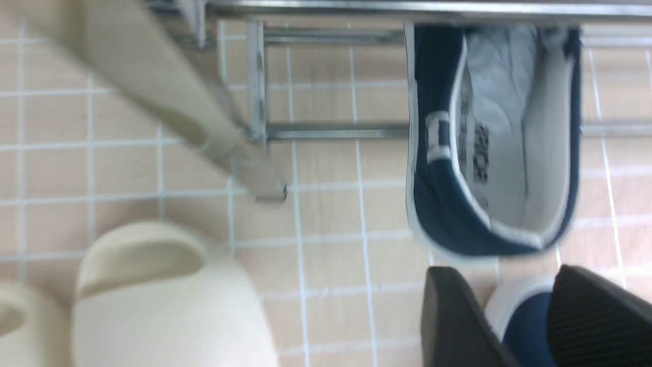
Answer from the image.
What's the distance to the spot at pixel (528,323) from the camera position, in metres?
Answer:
0.332
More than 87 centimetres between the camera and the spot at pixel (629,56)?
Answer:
no
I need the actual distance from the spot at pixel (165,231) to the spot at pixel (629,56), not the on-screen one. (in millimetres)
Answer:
380
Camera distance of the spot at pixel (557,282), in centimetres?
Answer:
11.1
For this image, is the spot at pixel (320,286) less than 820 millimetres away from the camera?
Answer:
yes
